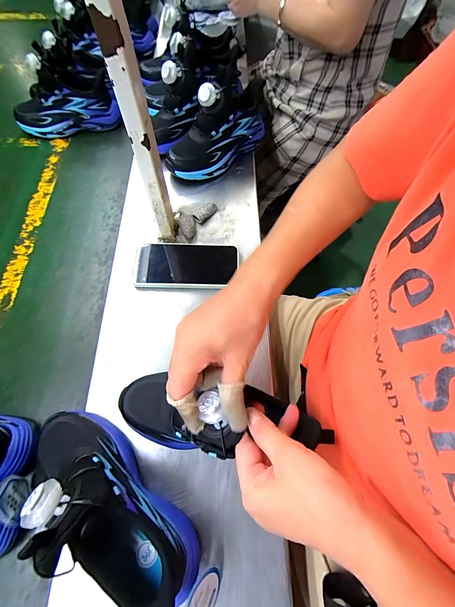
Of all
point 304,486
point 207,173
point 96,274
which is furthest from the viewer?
point 207,173

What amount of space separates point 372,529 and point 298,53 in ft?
2.959

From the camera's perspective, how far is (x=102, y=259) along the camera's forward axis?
476 millimetres

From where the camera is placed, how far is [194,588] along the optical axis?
25.4 cm

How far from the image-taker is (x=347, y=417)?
0.242 meters

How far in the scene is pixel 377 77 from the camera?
0.692 metres

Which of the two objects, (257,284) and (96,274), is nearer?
(257,284)

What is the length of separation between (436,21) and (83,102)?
7.278ft

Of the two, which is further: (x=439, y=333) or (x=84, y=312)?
(x=84, y=312)

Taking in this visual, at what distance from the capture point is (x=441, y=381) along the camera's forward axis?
0.146 m

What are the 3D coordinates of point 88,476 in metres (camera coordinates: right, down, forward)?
(-0.120, 0.149, 0.242)

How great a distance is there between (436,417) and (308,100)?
2.713 ft

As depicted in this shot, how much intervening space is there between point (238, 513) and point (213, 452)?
10.6 cm

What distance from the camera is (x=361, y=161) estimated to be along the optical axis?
0.246 m

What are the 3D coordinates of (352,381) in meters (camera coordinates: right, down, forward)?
(0.103, 0.064, 0.232)

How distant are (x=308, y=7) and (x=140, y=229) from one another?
563mm

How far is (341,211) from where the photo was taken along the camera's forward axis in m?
0.280

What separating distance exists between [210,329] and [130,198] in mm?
372

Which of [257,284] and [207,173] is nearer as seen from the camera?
[257,284]

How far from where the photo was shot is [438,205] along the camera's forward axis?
16.1 cm

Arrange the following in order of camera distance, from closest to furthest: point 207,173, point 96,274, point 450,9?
point 96,274 < point 207,173 < point 450,9

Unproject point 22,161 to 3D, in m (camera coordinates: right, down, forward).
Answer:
(-0.427, -0.295, 0.585)

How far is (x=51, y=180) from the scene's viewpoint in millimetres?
559
